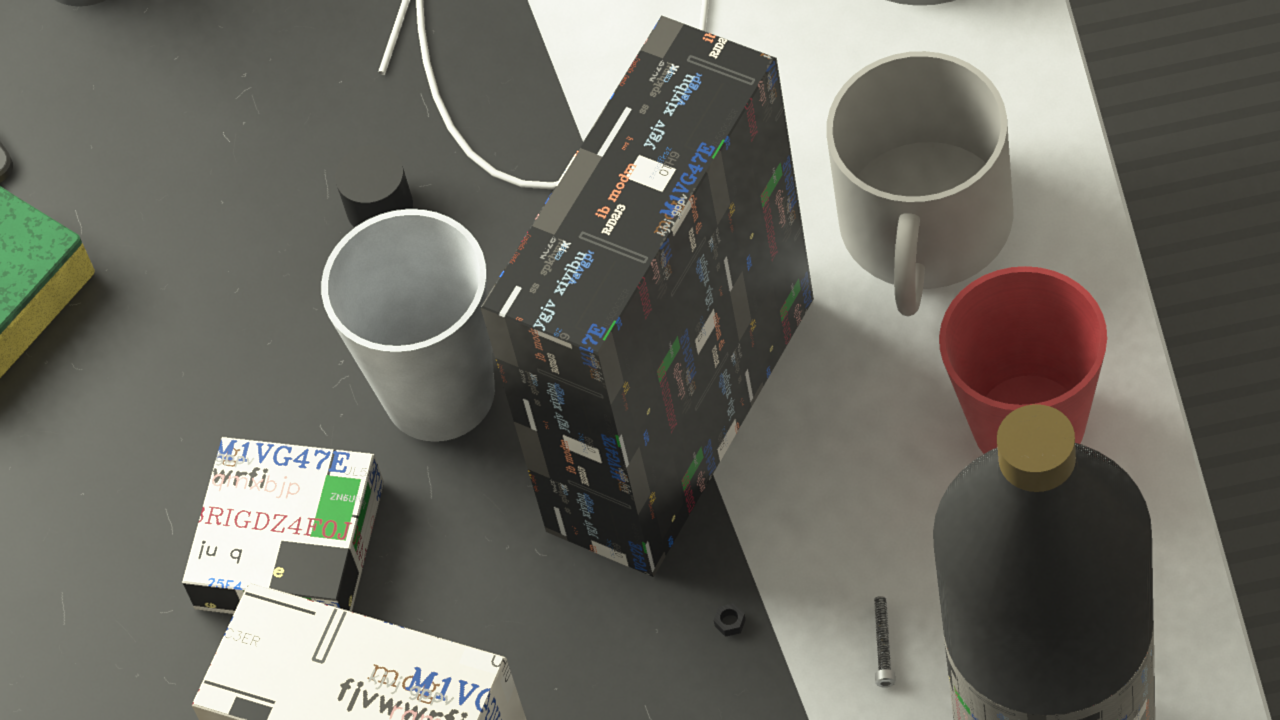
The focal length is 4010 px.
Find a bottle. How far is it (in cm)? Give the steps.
Pixel: (1046, 580)
Endpoints: (936, 564), (1152, 560)
Apparent size = sqrt((1152 - 936)^2 + (564 - 560)^2) = 216 px
Physical size: about 8.6 cm
Depth = focal length * physical size / apparent size = 4010 * 8.6 / 216 = 159.7 cm
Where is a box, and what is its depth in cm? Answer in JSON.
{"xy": [653, 294], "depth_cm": 174.6}
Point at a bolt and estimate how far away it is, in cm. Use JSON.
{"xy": [883, 645], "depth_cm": 184.9}
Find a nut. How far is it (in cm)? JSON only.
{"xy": [727, 612], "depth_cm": 187.1}
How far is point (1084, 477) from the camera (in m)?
1.571
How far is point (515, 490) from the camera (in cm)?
192.2
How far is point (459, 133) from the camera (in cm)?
202.8
